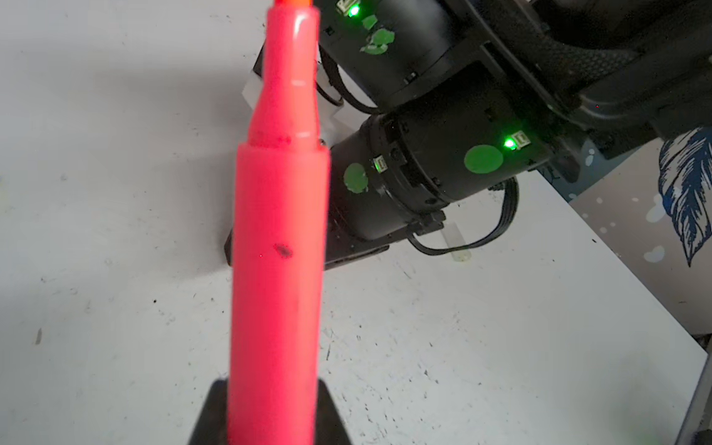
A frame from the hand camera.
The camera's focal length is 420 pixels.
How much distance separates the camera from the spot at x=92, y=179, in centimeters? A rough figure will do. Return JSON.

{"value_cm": 28}

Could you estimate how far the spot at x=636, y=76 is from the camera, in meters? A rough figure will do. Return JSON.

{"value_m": 0.15}

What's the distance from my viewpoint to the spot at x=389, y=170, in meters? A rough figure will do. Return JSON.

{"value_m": 0.22}

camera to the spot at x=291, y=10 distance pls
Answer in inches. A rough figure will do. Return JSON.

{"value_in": 2}

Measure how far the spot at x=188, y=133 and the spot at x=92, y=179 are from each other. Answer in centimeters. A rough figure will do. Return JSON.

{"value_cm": 10}

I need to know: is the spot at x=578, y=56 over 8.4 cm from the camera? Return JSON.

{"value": true}

